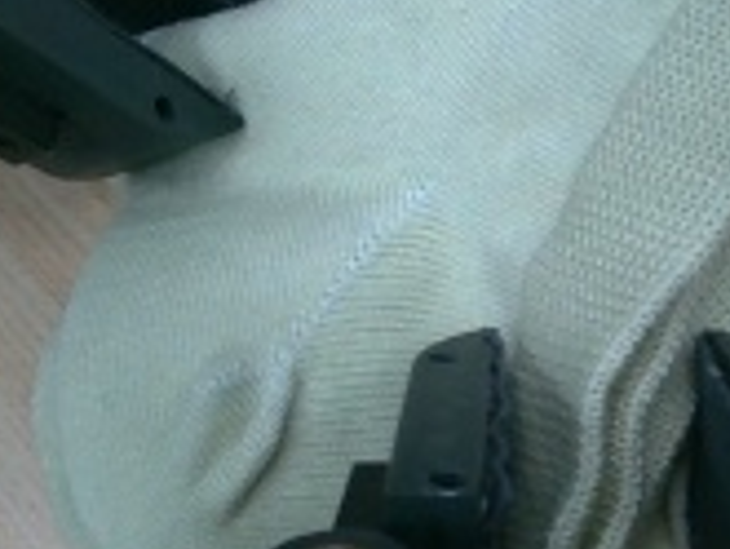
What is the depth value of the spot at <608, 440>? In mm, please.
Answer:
87mm
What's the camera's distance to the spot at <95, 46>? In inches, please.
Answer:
4.5in
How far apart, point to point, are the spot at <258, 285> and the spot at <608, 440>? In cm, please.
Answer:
4.4cm
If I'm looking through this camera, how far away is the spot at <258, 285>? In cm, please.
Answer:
11.1cm
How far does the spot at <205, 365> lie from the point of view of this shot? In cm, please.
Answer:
10.9cm
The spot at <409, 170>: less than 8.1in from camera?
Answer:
Yes
